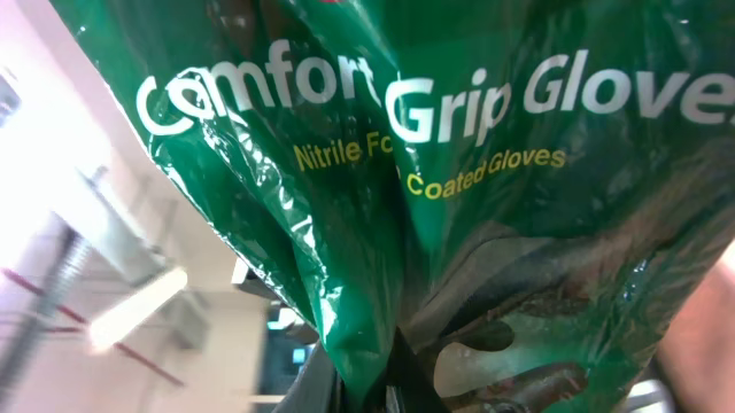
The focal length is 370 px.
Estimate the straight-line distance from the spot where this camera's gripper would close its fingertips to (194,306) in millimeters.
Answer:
3892

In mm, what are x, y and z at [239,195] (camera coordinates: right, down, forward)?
(-29, -2, 86)

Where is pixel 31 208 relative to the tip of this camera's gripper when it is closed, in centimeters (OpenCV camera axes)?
(-187.2, -1.7, 198.1)

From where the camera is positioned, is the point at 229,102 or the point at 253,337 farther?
the point at 253,337

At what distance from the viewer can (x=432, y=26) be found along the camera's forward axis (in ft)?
0.22

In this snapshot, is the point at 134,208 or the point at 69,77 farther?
the point at 134,208

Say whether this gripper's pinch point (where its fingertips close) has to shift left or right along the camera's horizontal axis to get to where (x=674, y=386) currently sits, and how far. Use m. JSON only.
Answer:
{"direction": "right", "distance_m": 0.258}

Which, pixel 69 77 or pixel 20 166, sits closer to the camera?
pixel 20 166

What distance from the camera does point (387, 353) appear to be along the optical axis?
7.8 cm

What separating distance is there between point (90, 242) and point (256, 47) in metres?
3.02

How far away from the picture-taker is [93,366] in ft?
8.40

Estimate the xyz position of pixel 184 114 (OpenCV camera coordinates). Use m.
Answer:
(-0.038, -0.019, 0.078)

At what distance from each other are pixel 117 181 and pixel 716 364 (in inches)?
123.94

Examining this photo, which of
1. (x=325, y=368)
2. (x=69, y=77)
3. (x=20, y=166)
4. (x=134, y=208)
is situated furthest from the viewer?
(x=134, y=208)

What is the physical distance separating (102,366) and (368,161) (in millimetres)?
3364

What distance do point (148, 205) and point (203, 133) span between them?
3.37m

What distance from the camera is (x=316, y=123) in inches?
3.07

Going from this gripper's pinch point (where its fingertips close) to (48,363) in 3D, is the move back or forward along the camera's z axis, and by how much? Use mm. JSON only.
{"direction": "forward", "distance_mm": 2163}

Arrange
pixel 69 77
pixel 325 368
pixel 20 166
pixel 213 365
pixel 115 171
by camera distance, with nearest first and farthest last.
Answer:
pixel 325 368
pixel 20 166
pixel 69 77
pixel 115 171
pixel 213 365

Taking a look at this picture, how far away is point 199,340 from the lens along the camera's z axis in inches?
134.65

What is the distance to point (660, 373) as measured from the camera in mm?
318

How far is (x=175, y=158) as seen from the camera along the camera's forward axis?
0.08 metres

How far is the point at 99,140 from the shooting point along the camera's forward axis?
2.46 metres

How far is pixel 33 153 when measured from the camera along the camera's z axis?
80.31 inches

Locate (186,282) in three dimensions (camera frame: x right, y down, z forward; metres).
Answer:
(-1.650, 0.723, 3.448)

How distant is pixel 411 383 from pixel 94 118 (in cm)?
299.6

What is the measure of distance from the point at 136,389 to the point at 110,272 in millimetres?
957
